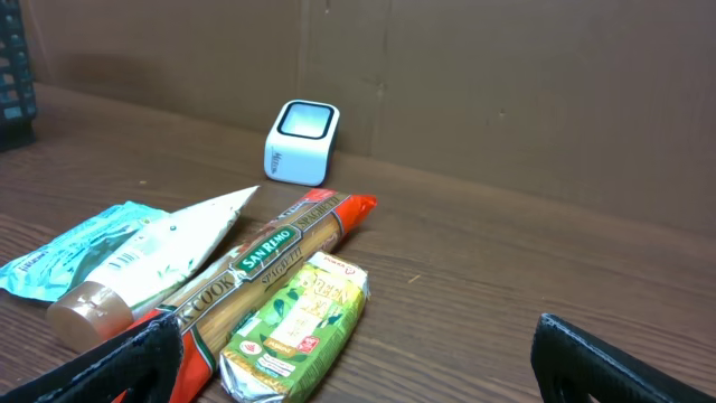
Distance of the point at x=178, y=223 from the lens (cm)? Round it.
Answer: approx. 34 cm
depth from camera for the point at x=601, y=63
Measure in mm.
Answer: approx. 480 mm
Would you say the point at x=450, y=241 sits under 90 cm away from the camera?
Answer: yes
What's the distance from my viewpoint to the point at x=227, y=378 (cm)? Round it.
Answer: approx. 23 cm
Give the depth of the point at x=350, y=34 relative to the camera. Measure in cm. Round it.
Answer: approx. 57 cm
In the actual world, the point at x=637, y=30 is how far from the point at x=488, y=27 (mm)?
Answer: approx. 180 mm
